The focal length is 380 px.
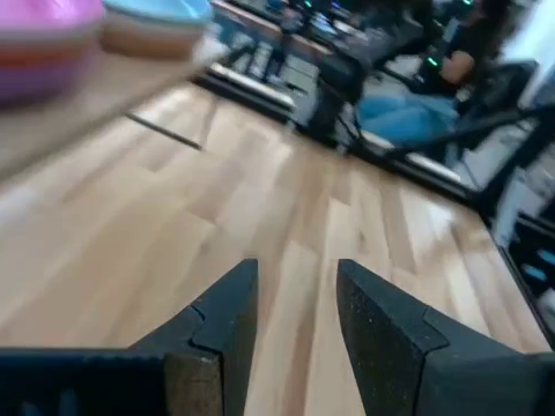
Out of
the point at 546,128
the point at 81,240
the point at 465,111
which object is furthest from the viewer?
the point at 465,111

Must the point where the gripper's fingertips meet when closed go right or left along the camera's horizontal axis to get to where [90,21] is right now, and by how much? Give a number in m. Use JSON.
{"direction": "left", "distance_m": 0.110}

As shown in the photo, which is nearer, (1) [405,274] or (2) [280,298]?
(2) [280,298]

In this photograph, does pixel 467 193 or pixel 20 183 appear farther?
pixel 467 193

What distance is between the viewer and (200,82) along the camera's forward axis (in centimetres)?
72.5

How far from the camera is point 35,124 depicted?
0.190 m

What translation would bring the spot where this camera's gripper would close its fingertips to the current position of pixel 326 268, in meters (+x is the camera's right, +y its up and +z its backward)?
(0.048, -0.049, -0.319)

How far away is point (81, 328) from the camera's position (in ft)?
0.875

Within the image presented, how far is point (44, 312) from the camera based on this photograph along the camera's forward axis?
0.266 metres

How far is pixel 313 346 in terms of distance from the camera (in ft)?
1.097

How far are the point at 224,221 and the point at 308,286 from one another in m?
0.119

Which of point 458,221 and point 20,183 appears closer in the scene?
point 20,183

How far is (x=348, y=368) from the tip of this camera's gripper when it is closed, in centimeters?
25.8

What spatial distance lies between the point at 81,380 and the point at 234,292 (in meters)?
0.047

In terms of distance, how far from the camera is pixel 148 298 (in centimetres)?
30.9

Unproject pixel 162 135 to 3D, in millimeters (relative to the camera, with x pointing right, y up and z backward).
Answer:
(-163, 102, -525)

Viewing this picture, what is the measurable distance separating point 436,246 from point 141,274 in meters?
0.436

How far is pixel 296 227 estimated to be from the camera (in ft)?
1.550

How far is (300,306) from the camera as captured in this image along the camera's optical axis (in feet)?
1.205

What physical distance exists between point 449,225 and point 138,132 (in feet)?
1.720

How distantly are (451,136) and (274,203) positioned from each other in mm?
423

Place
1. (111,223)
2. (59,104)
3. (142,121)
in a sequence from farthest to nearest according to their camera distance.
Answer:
(142,121) > (111,223) > (59,104)

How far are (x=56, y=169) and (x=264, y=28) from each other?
1.357 m

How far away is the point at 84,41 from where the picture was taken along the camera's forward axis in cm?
20.4

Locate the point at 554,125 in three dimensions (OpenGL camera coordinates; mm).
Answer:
(483, 144, -660)

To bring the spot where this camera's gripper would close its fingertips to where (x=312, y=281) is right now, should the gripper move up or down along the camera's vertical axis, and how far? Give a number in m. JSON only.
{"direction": "down", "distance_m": 0.059}

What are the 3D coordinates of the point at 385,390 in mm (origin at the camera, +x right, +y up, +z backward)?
(21, -36, -74)
